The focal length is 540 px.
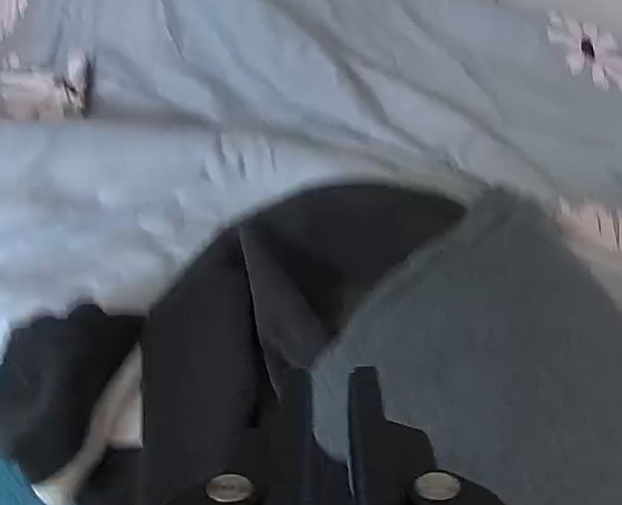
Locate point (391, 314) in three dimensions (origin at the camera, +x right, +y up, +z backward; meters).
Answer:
(0.046, -0.035, -0.306)

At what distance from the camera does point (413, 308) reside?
0.992ft

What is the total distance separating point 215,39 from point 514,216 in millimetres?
468

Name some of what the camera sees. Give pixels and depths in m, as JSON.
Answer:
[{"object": "grey garment", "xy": [511, 371], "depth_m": 0.270}, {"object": "dark garment", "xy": [203, 344], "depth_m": 0.375}]

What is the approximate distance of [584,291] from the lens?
0.289 m

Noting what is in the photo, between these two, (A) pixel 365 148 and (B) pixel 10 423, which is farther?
(A) pixel 365 148

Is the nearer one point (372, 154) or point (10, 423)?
point (10, 423)

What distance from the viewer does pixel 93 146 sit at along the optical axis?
0.517 meters

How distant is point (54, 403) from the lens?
32.5 centimetres

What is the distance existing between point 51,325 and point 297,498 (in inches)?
12.45

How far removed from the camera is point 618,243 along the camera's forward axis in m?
0.473

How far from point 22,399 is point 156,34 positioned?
0.492 m

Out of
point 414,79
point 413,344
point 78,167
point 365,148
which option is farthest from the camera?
point 414,79

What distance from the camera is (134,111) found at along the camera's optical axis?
25.27 inches

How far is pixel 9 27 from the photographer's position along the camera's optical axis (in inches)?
31.65

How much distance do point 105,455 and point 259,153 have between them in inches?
13.16

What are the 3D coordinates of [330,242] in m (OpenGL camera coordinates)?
(0.015, 0.008, -0.425)

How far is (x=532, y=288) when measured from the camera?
28.9cm
